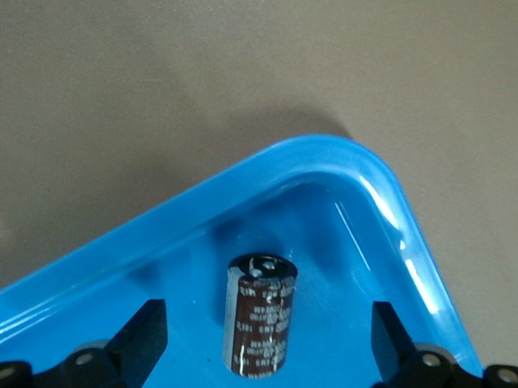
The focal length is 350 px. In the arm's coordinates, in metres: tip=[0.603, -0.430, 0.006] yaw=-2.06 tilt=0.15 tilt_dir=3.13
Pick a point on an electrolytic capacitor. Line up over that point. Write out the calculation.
Electrolytic capacitor: at (262, 316)
Where the gripper would land: (269, 320)
Offset right in the image ≈ -0.003 m
Offset up in the image ≈ 0.016 m
Image right, in the arm's axes = (cos(yaw), sin(yaw)) = (cos(-2.06), sin(-2.06)) = (-0.470, -0.883)
Image up, in the arm's axes = (-sin(yaw), cos(yaw)) = (0.883, -0.470)
Move = offset right × image right + offset up × image up = -0.003 × (-0.470, -0.883) + 0.016 × (0.883, -0.470) = (0.016, -0.005) m
Target = tip + move = (0.603, -0.430) + (0.016, -0.005) = (0.619, -0.435) m
Length of the move = √(0.016² + (-0.005)²) = 0.017 m
Already lined up (within 0.02 m)? 0.017 < 0.02, so yes
